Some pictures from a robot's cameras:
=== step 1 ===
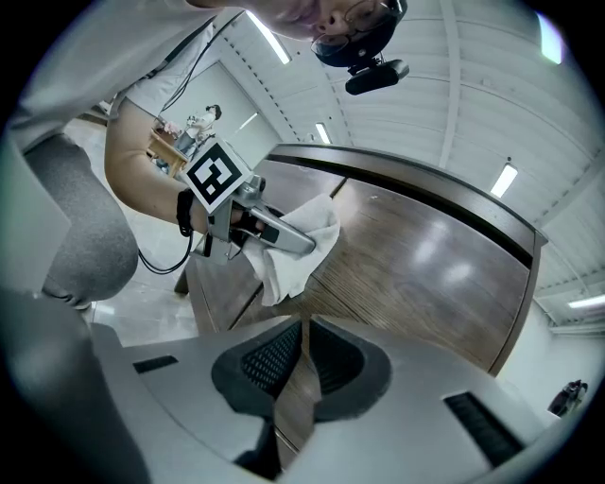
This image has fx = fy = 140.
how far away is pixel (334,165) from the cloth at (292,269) 28.2 centimeters
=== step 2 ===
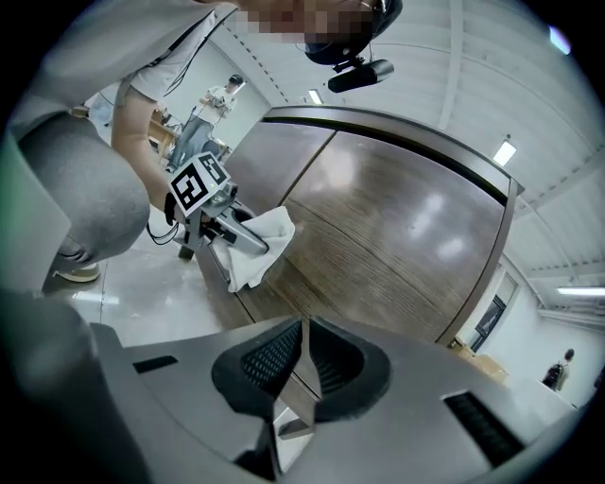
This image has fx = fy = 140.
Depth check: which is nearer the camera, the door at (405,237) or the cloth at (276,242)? the door
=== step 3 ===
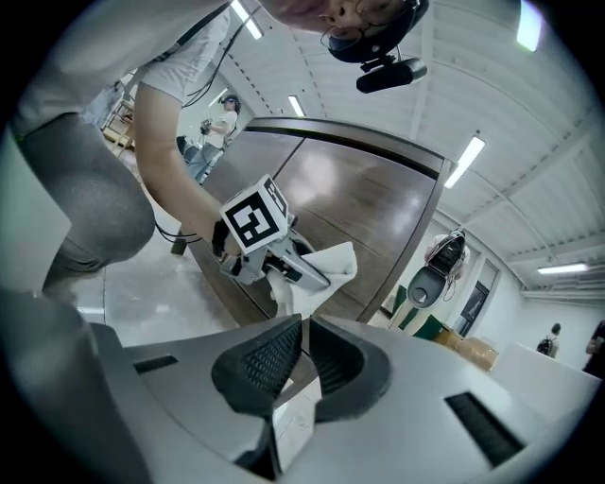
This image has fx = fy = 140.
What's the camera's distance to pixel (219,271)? 41.5 centimeters
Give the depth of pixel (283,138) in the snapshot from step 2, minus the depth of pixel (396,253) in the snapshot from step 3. 12.4 centimeters
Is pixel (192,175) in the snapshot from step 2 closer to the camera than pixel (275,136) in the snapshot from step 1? yes
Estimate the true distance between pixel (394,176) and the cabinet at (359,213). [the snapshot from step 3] 12.6 centimeters
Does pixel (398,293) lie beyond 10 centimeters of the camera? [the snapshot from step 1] yes
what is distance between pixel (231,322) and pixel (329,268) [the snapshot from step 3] 52.9 centimeters
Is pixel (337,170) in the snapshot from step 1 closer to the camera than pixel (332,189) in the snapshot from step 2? no
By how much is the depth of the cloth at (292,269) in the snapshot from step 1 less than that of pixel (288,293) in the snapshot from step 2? 5.7 centimeters
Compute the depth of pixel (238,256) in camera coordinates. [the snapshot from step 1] 36.1 centimeters
